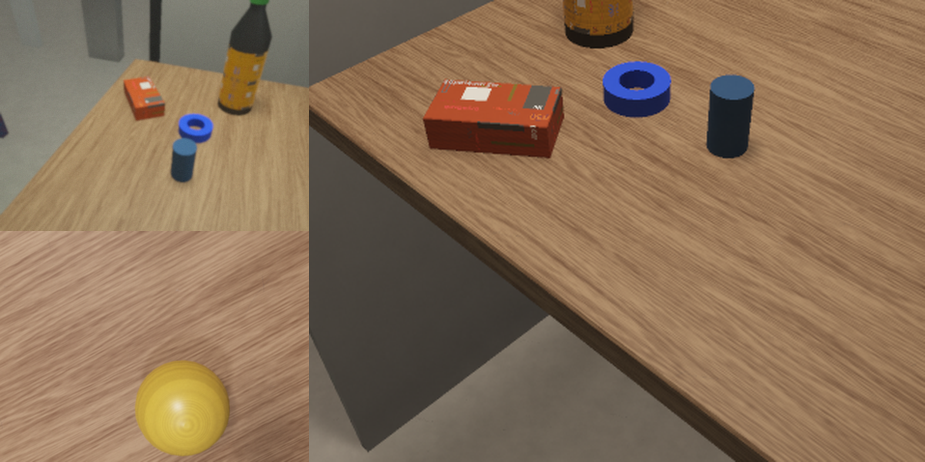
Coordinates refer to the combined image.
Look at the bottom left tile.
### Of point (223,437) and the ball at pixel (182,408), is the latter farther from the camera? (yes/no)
No

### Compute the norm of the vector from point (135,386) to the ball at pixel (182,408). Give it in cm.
They're about 5.8 centimeters apart.

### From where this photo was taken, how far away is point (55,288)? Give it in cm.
Around 21.1 centimeters.

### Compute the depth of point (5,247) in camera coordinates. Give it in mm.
It's roughly 207 millimeters from the lens.

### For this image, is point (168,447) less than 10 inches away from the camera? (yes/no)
Yes

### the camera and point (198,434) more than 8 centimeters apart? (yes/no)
Yes

